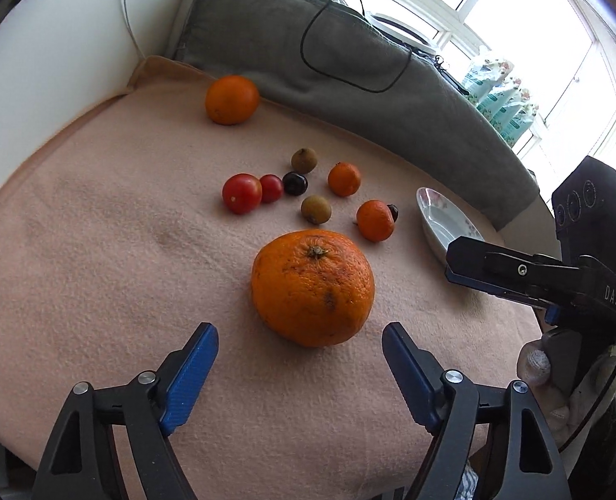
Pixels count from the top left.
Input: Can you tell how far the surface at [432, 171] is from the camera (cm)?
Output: 43.8 cm
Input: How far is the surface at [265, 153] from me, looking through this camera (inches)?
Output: 10.3 in
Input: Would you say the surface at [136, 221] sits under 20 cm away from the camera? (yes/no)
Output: Yes
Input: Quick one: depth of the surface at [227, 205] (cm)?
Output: 18.3 cm
